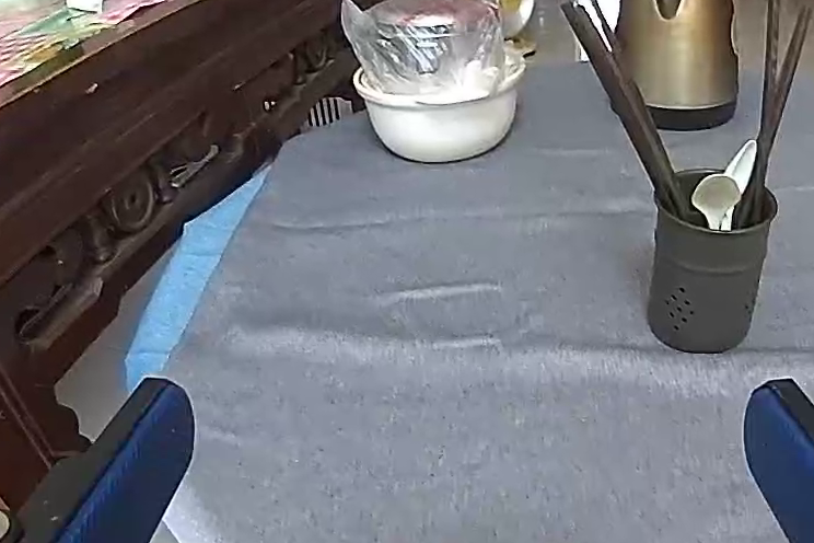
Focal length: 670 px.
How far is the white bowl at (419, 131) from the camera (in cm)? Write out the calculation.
Physical size ≈ 14.9 cm
Edges: (369, 117), (515, 109)
Size in the image = √((515 - 369)² + (117 - 109)²) = 146 px
Depth = focal length · physical size / size in the image = 670 · 14.9 / 146 = 68.4 cm
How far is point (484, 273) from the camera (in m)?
0.52
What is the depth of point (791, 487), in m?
0.09
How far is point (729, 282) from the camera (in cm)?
38.7
